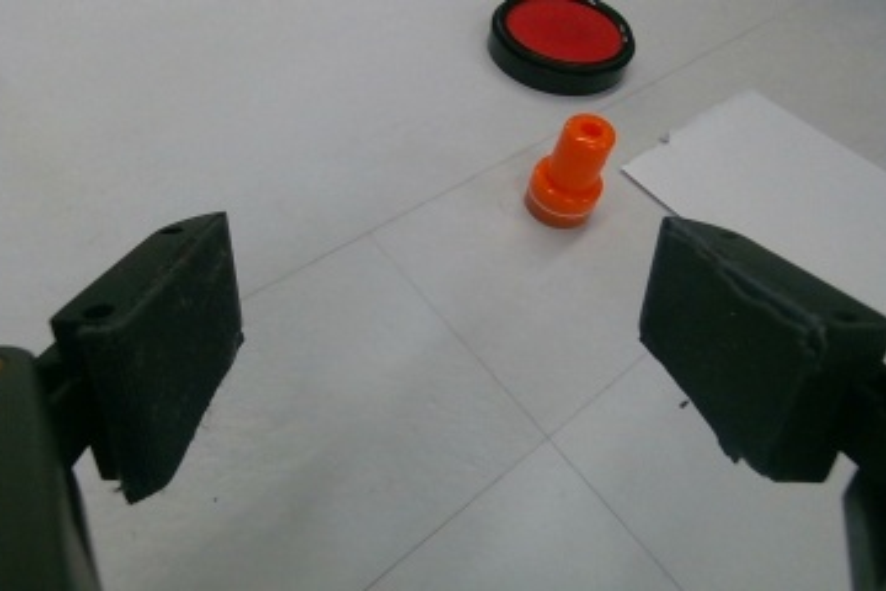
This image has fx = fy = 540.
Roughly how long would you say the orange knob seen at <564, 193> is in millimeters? 40 millimetres
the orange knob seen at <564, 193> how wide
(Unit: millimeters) 22 millimetres
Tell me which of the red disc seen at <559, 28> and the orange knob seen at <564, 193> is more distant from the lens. the red disc
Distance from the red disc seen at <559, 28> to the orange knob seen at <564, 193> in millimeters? 109 millimetres
